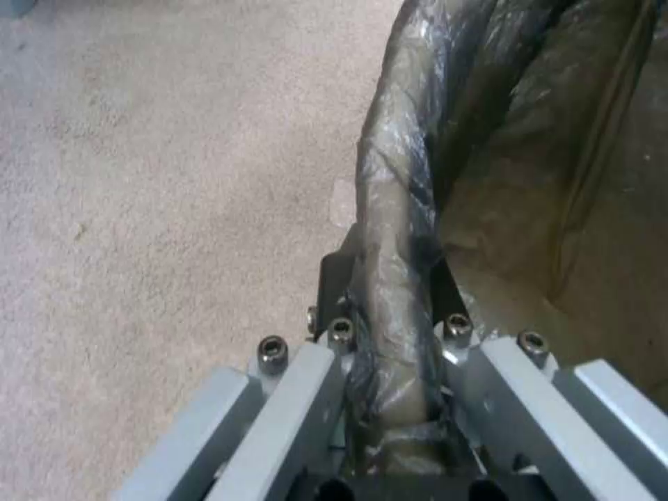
1. What's the range from the camera to pixel (99, 390)?
(A) 24.7cm
(B) 112.4cm
(C) 67.9cm
(D) 41.0cm
A
2. Find the distance between pixel (42, 445) and pixel (106, 309).
(A) 7.7cm
(B) 16.3cm
(C) 3.7cm
A
3. What's the depth of pixel (32, 348) in this frame?
(A) 25.2cm
(B) 36.4cm
(C) 17.4cm
(D) 52.8cm
A
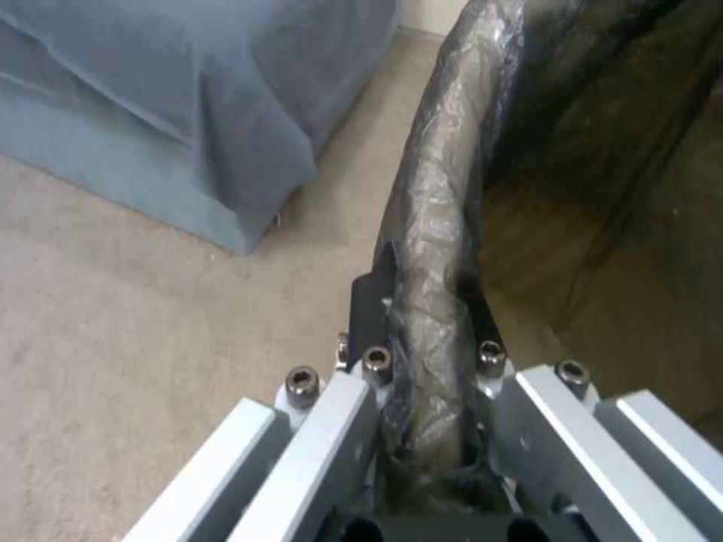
4. What's the range from the camera to pixel (406, 53)?
(A) 99.7cm
(B) 167.9cm
(C) 282.6cm
(D) 59.2cm
A
5. Find the distance between pixel (105, 423) and pixel (105, 513).
(A) 5.1cm
(B) 9.0cm
B
6. What's the depth of pixel (437, 160) in this frame?
(A) 7.3cm
(B) 18.6cm
(C) 11.7cm
(D) 4.6cm
C
